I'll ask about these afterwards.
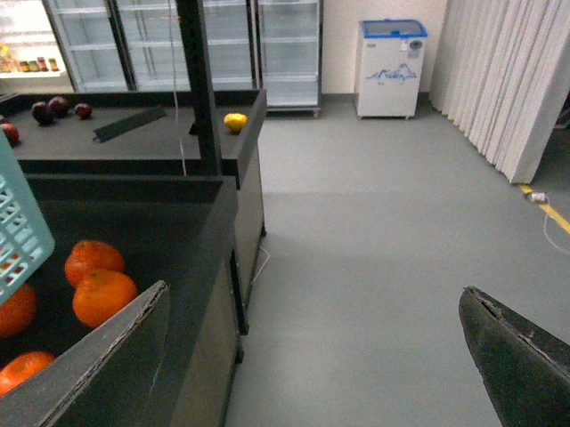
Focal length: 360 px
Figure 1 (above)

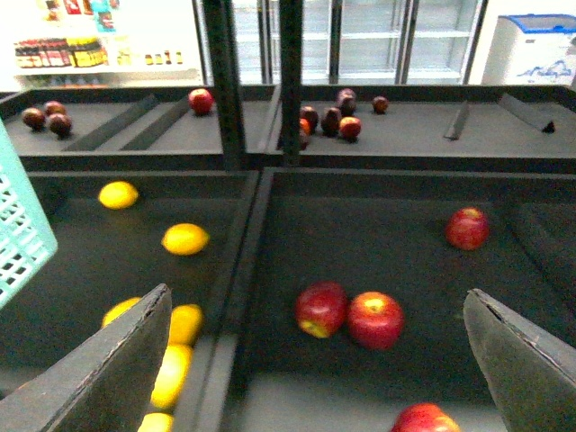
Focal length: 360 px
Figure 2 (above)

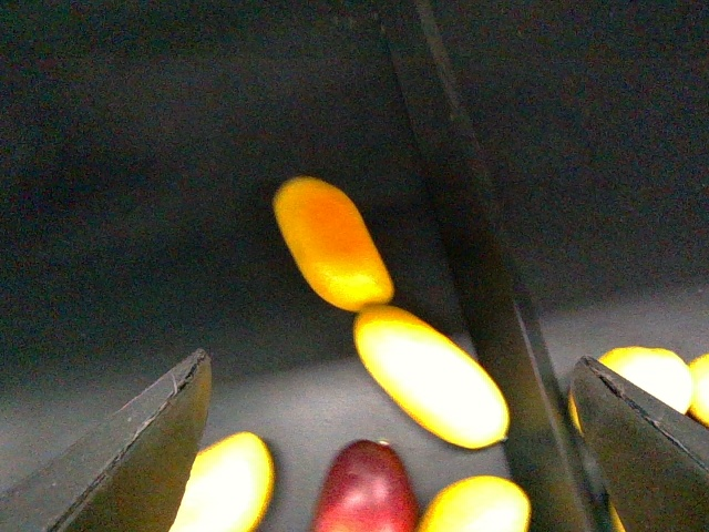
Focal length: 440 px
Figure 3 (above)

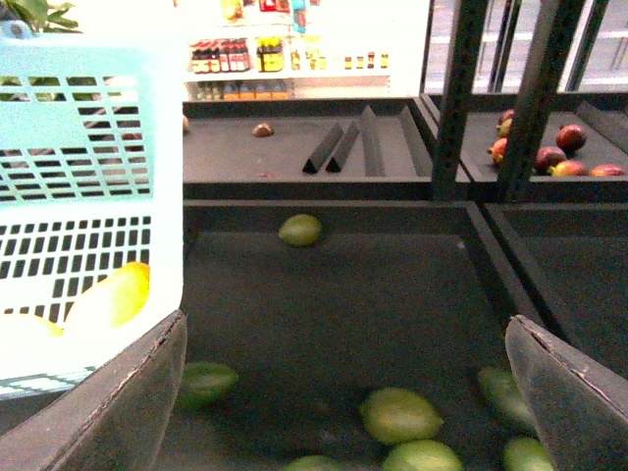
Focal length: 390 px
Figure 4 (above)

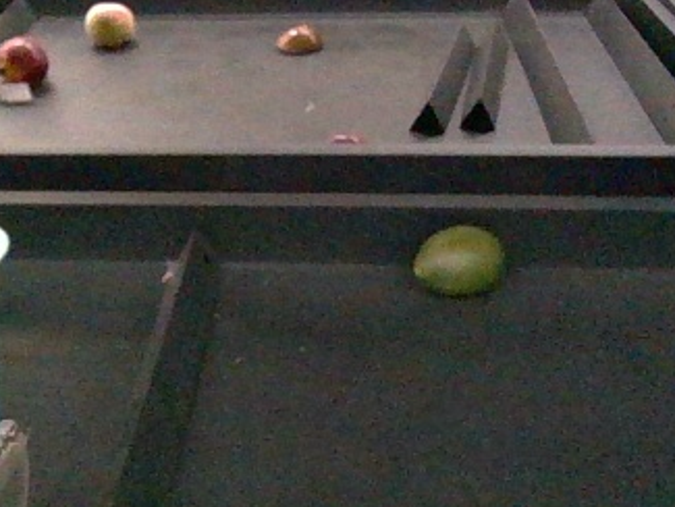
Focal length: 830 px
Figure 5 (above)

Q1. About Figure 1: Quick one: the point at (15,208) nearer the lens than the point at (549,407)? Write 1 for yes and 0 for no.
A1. 0

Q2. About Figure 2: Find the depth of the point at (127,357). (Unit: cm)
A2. 8

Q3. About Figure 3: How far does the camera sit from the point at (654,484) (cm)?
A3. 8

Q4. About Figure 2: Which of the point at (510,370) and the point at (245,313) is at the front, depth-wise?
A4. point at (510,370)

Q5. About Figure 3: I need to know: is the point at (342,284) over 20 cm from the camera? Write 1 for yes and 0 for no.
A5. 1

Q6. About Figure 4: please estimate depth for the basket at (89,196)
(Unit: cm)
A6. 44

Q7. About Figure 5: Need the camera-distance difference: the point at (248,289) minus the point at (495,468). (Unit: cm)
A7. 20

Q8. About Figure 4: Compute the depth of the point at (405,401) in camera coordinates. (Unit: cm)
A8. 46

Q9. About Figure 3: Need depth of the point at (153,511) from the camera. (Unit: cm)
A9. 8

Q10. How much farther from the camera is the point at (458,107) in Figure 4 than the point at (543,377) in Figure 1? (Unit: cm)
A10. 68

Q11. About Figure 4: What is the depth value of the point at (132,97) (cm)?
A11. 34

